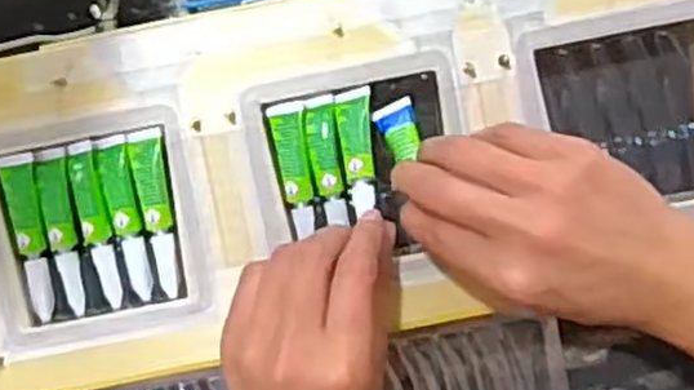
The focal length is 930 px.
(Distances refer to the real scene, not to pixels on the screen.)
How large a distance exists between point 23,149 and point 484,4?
235 millimetres

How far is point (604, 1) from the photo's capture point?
1.462 ft

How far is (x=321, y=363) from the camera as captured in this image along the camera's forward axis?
1.232 ft

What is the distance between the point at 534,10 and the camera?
1.460 ft

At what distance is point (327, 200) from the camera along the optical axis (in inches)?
17.94

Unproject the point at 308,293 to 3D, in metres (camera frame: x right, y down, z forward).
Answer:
(-0.016, 0.041, 0.383)

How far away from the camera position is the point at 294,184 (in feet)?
1.486

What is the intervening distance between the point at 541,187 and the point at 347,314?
0.309 ft

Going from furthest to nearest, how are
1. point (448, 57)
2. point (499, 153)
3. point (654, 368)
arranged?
point (654, 368) → point (448, 57) → point (499, 153)

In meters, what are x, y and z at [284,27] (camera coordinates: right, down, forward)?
(-0.031, -0.082, 0.452)

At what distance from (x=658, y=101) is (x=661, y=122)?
0.034 ft

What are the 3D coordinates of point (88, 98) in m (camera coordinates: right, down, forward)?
(-0.126, -0.047, 0.448)

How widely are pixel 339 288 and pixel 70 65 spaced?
174 mm

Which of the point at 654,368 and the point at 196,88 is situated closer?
the point at 196,88

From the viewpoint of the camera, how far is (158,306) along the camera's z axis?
461mm

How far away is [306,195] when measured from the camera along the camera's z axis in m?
0.454

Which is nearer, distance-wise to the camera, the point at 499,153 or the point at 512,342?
the point at 499,153

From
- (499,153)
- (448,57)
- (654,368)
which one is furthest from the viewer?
(654,368)

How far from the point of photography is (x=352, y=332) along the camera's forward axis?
1.253 feet

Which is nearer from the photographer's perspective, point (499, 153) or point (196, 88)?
point (499, 153)

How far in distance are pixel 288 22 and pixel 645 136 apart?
0.612ft

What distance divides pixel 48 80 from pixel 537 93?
0.237 metres

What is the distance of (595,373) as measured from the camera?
0.498m
